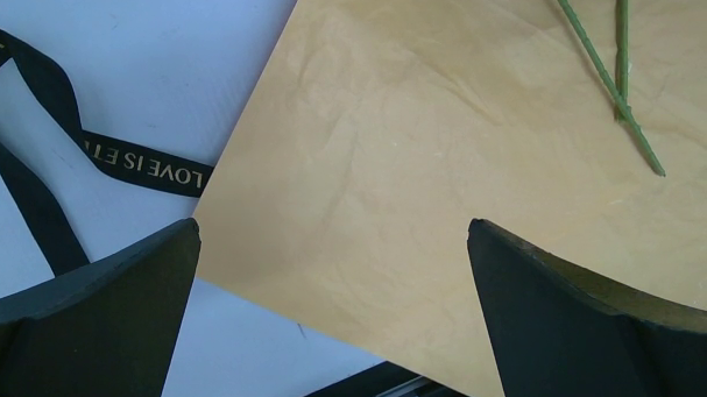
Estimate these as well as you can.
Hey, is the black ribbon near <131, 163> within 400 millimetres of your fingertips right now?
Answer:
Yes.
